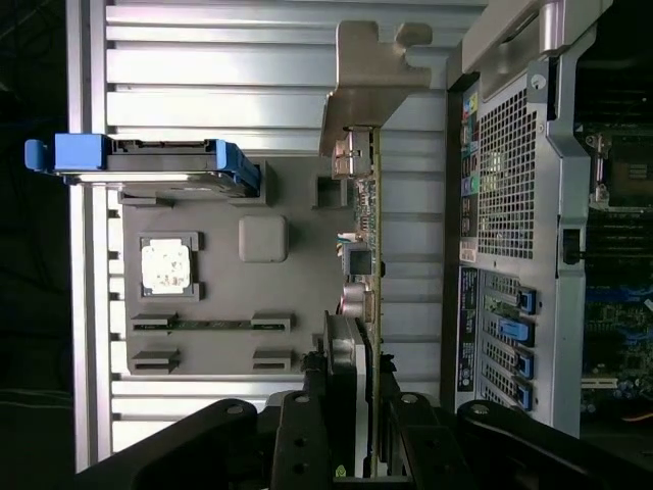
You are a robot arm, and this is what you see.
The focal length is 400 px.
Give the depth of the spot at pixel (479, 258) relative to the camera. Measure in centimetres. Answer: 33.2
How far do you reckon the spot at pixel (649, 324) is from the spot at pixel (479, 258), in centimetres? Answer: 19.9
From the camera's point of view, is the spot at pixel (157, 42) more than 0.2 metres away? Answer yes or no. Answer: yes
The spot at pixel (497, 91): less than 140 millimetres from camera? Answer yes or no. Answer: no
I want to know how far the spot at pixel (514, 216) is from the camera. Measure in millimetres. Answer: 275
